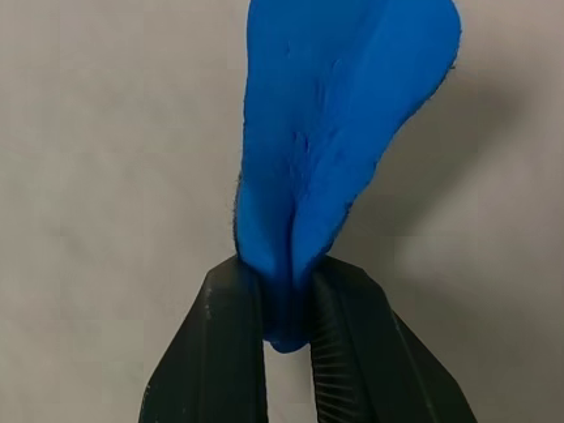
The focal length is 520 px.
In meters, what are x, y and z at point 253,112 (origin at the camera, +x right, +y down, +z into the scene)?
(-0.005, -0.017, 0.091)

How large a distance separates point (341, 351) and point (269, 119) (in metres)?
0.042

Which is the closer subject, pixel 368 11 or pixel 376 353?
pixel 376 353

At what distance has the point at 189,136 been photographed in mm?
135

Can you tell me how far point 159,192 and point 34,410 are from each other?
0.065 metres

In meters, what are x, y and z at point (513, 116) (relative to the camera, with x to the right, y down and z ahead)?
(0.049, -0.020, 0.117)

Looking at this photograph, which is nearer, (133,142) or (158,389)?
(158,389)

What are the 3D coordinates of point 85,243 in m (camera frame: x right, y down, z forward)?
(-0.052, 0.009, 0.132)

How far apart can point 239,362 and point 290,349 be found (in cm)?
3.1

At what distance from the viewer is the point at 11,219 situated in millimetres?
135

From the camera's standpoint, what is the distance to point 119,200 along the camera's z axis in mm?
135

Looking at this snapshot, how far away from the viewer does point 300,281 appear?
90mm

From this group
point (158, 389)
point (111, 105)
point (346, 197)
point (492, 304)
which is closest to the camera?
point (158, 389)

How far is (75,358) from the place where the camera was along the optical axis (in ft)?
0.417

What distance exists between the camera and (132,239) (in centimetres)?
13.2

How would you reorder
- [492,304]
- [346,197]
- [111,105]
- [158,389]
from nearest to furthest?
1. [158,389]
2. [346,197]
3. [492,304]
4. [111,105]

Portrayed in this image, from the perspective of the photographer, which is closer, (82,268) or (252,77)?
(252,77)

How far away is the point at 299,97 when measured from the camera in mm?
92

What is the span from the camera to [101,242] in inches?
5.20

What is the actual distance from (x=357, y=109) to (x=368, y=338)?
41 millimetres

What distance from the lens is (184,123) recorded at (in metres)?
0.136

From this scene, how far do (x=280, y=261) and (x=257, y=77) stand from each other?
0.033 m
